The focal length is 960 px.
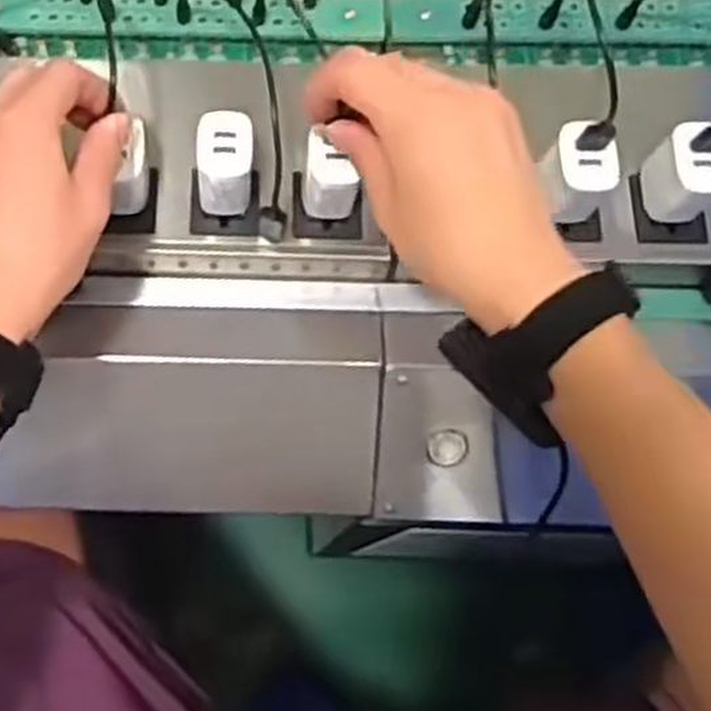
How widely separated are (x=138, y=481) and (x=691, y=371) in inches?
13.32

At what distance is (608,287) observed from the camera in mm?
438

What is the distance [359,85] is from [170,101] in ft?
0.663

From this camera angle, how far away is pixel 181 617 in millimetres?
1170

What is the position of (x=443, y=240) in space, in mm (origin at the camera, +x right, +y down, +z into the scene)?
(38, -54, 444)

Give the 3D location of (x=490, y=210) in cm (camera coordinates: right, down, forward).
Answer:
(5.8, -6.6, 43.9)

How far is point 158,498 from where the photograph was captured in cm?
60.6

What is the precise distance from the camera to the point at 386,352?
22.26 inches

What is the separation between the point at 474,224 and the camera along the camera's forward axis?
1.441ft

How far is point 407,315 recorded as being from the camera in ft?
1.859

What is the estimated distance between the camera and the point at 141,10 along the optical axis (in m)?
0.575

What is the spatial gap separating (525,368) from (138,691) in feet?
1.024

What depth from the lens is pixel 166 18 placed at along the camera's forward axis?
579 mm

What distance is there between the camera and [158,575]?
1.166m

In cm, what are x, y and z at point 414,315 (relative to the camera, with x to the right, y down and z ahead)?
(3.1, -2.5, 56.7)
